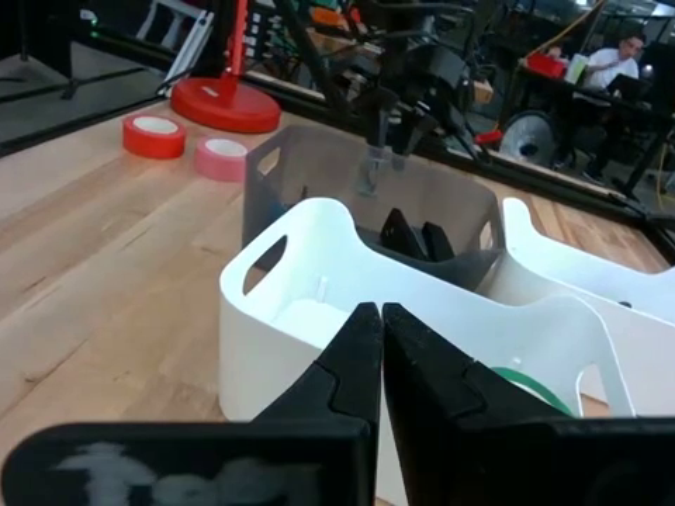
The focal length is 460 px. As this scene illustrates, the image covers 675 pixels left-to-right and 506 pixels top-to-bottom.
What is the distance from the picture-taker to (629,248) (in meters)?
0.620

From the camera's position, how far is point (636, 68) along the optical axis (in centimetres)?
323.0

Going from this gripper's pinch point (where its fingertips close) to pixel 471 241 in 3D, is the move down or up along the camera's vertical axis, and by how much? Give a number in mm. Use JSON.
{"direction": "up", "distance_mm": 30}

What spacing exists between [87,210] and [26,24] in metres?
3.251

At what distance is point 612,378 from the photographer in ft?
0.748

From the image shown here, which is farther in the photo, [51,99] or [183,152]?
[51,99]

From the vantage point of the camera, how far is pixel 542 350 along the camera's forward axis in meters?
0.290

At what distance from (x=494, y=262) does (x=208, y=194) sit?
0.873 feet

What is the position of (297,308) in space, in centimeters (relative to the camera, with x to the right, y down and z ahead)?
(-2.8, 3.9, 32.5)

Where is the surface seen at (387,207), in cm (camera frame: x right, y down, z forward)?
(4.8, -4.4, 44.0)

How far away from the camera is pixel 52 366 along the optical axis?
23.9cm

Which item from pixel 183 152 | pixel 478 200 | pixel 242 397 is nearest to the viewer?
pixel 242 397

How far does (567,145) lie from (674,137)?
3.185ft

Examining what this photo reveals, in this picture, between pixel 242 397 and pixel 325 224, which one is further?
pixel 325 224

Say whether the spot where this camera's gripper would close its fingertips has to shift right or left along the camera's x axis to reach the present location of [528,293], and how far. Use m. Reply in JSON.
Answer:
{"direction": "right", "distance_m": 0.114}

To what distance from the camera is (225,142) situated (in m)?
0.493

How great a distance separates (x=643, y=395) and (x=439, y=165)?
0.453 metres

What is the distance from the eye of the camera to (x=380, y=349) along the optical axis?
8.1 centimetres

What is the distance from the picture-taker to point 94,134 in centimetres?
47.8

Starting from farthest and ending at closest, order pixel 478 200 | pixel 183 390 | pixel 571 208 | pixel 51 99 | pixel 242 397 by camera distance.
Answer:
pixel 51 99
pixel 571 208
pixel 478 200
pixel 183 390
pixel 242 397

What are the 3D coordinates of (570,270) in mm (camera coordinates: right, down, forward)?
(214, 16, 413)

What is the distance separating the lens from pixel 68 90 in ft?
8.671

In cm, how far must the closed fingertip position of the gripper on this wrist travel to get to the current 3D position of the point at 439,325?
21.7

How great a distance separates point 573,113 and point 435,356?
157.22 inches

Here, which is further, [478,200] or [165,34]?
[165,34]

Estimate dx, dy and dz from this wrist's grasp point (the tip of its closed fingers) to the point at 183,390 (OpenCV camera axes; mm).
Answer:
(-96, 56, 139)

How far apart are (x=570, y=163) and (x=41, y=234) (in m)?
4.015
